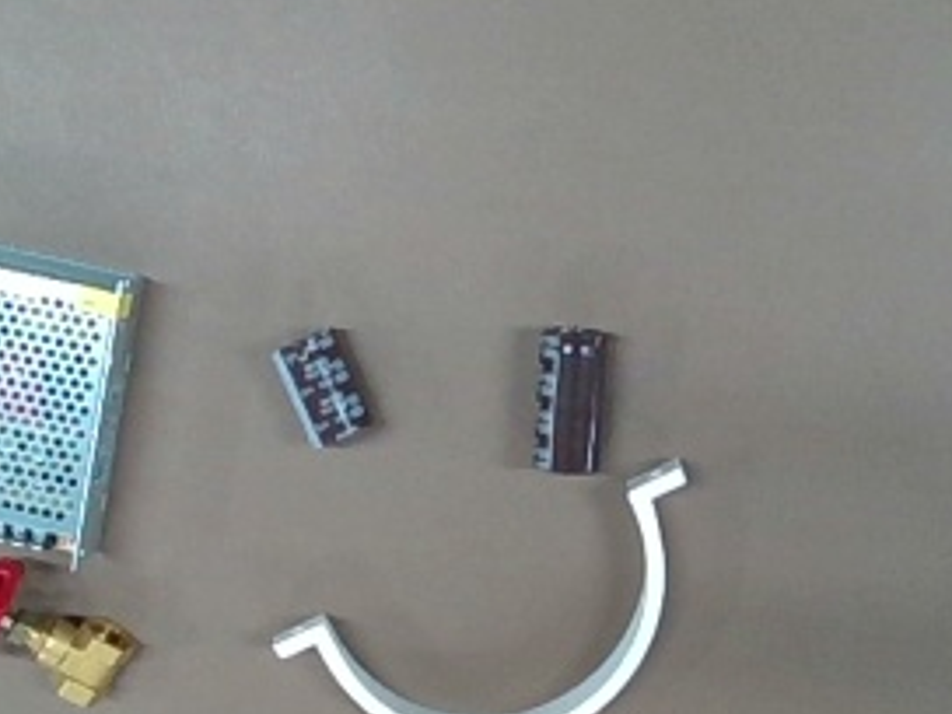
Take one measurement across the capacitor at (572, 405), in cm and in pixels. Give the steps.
Actual span ≈ 6.3 cm
Edges: (570, 474), (576, 328)
Span in the image = √((576 − 570)² + (474 − 328)²) = 146 px
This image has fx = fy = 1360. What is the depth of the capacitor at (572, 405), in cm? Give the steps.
Depth = focal length × actual span / span in the image = 1360 × 6.3 / 146 = 58.7 cm
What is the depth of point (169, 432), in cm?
61.9
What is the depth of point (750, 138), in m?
0.585
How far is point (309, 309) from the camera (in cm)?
60.6
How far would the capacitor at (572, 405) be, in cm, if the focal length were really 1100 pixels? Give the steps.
Depth = focal length × actual span / span in the image = 1100 × 6.3 / 146 = 47.5 cm
